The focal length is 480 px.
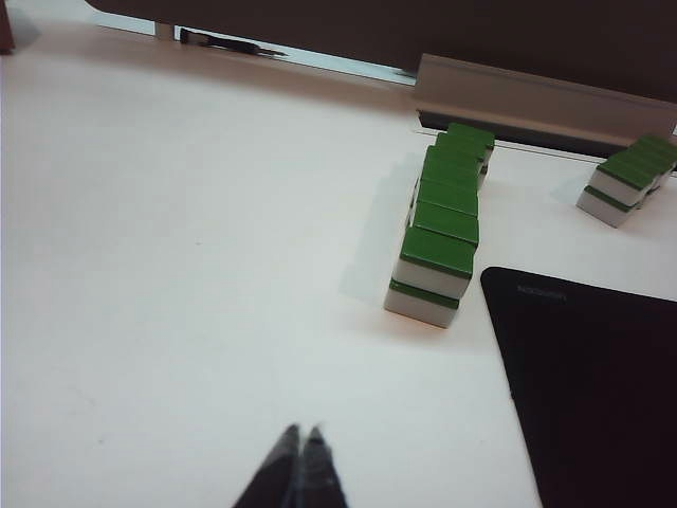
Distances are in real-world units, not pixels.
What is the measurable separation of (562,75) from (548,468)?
565mm

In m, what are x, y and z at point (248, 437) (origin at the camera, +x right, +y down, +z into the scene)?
(-0.045, 0.083, 0.219)

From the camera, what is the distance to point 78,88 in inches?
18.20

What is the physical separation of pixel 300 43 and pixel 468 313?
0.450 metres

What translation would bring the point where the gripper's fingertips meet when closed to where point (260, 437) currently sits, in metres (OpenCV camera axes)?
(-0.030, 0.045, 0.125)

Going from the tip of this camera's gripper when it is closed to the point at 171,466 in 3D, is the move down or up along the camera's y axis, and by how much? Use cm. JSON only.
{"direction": "down", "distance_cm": 5.1}

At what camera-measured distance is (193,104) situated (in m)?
0.484

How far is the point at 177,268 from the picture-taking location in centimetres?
29.6

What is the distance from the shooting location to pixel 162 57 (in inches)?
22.30

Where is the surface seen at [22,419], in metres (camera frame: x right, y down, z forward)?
(-0.139, 0.070, 0.206)

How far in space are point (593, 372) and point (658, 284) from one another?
0.490 ft

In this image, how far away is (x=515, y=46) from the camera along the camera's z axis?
61.7cm

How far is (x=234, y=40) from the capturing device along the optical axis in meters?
0.630

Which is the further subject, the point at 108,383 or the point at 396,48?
the point at 396,48

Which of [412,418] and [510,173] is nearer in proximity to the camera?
[412,418]

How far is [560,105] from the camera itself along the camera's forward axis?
0.639 meters

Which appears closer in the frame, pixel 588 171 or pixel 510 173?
pixel 510 173

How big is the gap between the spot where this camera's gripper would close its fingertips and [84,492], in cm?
14.3

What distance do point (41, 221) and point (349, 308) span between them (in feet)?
0.664

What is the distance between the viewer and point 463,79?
0.614 meters

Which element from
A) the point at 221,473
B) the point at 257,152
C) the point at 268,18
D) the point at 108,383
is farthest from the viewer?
the point at 268,18

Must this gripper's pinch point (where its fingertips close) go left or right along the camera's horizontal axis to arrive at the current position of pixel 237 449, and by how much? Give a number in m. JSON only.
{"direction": "left", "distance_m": 0.040}

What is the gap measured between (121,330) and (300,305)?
0.324 feet

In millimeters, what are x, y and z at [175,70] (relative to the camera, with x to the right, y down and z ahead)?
(-194, -208, 542)

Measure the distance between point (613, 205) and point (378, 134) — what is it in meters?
0.239

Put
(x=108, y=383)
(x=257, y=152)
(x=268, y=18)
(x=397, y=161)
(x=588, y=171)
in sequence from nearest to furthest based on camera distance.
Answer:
1. (x=108, y=383)
2. (x=257, y=152)
3. (x=397, y=161)
4. (x=588, y=171)
5. (x=268, y=18)

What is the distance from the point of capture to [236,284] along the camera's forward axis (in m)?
0.295
